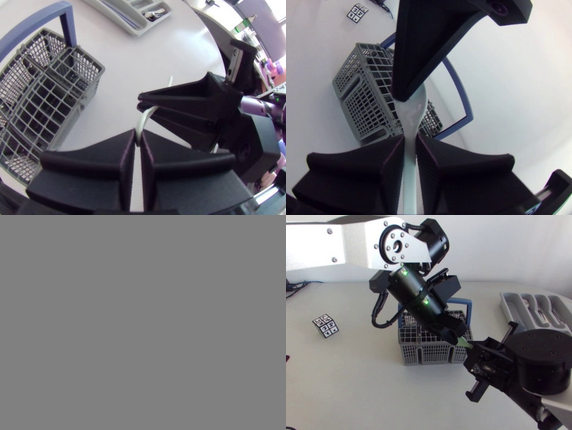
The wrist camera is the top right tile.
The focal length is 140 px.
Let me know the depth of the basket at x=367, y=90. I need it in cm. The depth is 20.8 centimeters.
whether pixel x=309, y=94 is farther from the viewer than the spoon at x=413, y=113 yes
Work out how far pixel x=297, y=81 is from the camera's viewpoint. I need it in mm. It's 166 millimeters away.
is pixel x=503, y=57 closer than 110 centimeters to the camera yes
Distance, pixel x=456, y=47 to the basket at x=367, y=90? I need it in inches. The distance is about 25.2 inches.
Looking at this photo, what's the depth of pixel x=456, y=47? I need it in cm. That's 70.6 centimeters.
